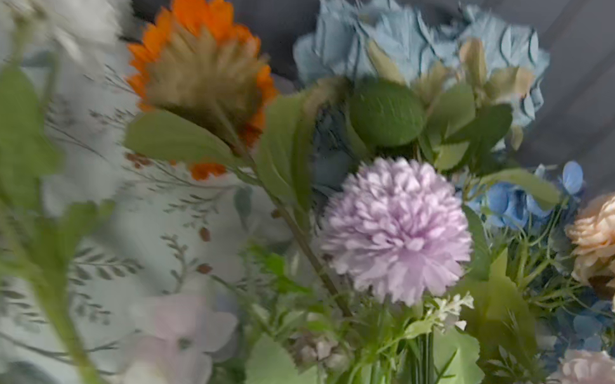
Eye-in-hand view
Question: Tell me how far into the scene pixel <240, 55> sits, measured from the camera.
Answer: Roughly 0.299 m.

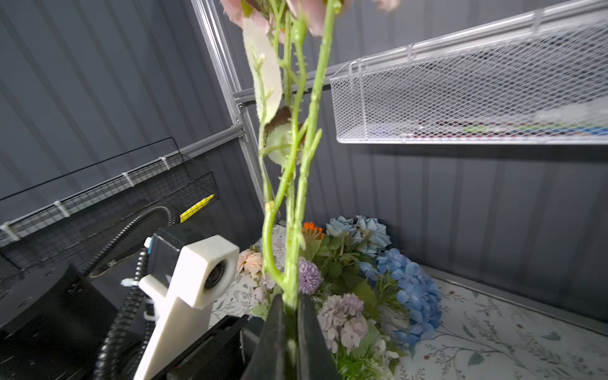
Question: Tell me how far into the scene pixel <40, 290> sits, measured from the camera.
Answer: Roughly 0.135 m.

